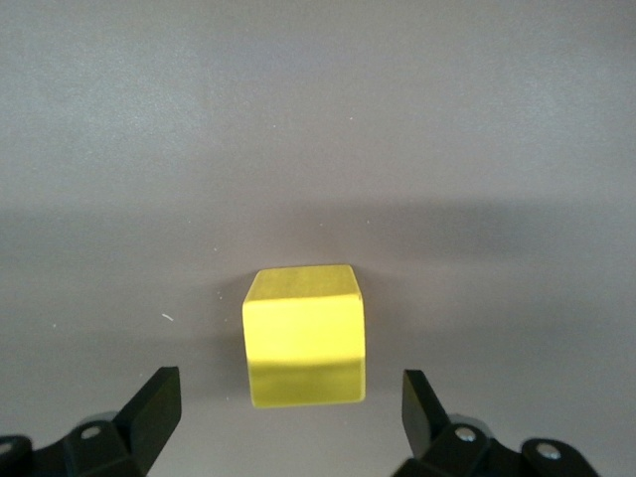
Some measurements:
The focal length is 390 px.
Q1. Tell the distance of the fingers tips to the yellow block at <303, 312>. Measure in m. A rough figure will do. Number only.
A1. 0.03

